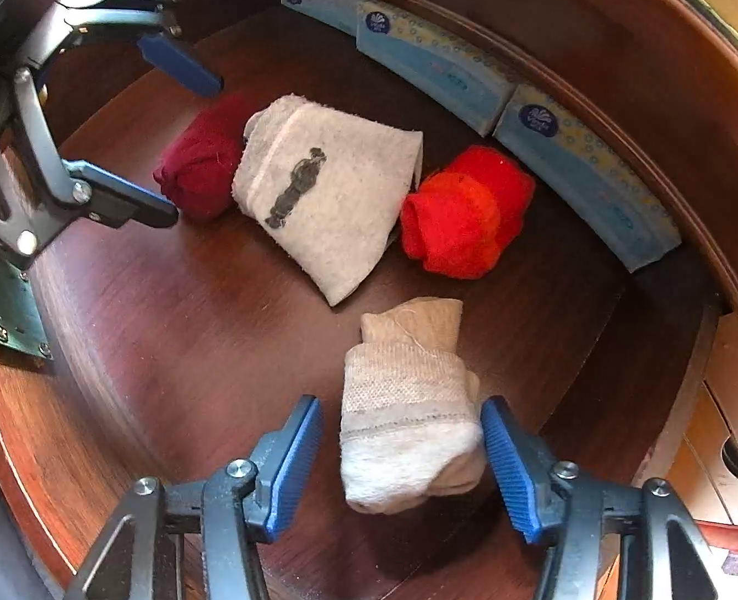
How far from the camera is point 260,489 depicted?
0.214 ft

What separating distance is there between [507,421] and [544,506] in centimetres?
3.7

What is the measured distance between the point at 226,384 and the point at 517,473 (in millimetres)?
116

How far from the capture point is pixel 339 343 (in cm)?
14.0

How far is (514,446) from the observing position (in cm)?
7.8

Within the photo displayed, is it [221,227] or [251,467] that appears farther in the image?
[221,227]

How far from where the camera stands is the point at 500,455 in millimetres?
87

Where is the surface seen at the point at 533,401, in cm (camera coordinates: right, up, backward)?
(7.1, -4.4, -13.1)

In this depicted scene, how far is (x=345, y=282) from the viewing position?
5.52 inches

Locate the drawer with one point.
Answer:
(176, 331)

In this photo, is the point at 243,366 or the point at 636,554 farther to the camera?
the point at 243,366

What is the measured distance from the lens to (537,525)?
0.05m

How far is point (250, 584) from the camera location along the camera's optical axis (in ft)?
0.13

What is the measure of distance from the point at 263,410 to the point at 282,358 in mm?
23

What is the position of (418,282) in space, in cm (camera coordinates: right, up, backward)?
(2.2, 0.8, -14.7)

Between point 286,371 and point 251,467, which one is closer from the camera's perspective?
point 251,467

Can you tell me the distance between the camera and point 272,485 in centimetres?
6.8
